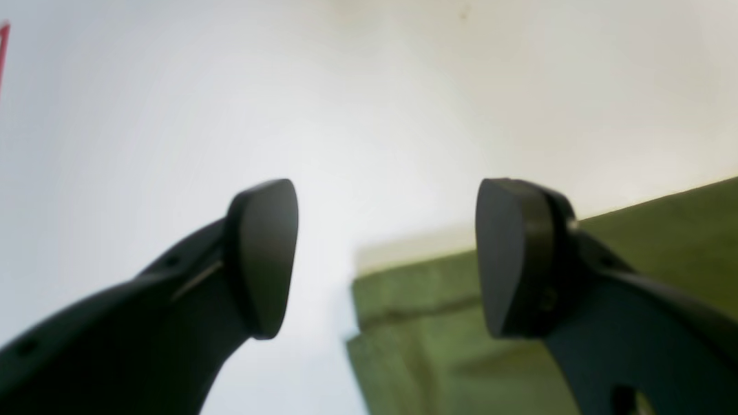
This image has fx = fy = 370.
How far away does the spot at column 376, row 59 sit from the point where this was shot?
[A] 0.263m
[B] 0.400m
A
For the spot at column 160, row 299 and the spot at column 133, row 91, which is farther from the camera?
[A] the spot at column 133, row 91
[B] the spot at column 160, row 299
A
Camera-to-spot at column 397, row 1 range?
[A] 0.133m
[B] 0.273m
B
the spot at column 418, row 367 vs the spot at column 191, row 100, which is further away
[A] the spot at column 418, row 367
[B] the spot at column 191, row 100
B
